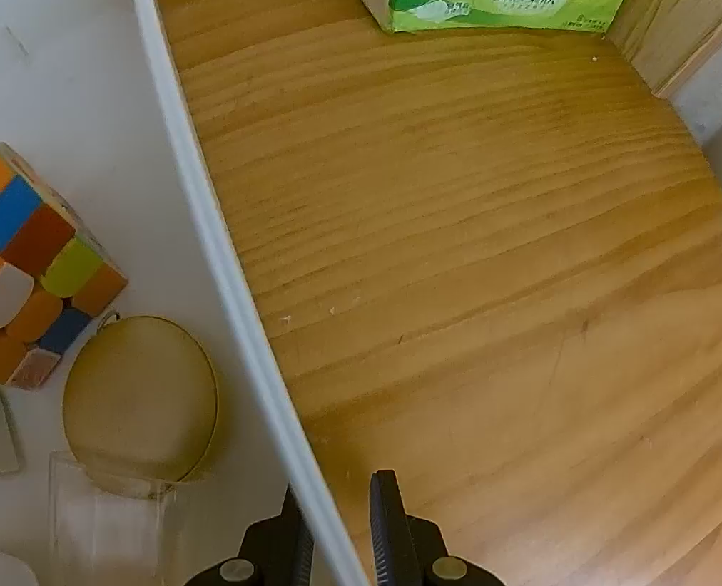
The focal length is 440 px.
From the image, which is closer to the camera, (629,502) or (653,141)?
(629,502)

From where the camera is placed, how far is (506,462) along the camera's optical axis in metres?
0.148

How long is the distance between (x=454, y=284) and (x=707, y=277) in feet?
0.469

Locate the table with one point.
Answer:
(479, 266)

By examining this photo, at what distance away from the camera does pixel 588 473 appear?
14.6 centimetres

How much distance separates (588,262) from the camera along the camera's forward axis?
0.170 m

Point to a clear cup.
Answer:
[108,522]

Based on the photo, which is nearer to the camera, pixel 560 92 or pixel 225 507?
pixel 225 507

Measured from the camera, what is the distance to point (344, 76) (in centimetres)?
19.2

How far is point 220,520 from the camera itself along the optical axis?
13.8 cm

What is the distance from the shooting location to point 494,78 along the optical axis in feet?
0.648

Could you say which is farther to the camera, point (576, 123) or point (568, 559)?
point (576, 123)

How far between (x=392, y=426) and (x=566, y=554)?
0.295 ft

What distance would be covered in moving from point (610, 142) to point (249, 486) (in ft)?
0.750

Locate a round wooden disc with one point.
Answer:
(141, 399)

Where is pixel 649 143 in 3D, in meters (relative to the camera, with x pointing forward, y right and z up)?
(0.196, 0.157, 0.089)

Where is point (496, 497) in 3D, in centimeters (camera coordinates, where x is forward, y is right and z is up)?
(14.4, 5.1, -7.3)

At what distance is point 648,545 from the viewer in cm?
14.0

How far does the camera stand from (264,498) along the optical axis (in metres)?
0.141

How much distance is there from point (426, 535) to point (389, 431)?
65 mm
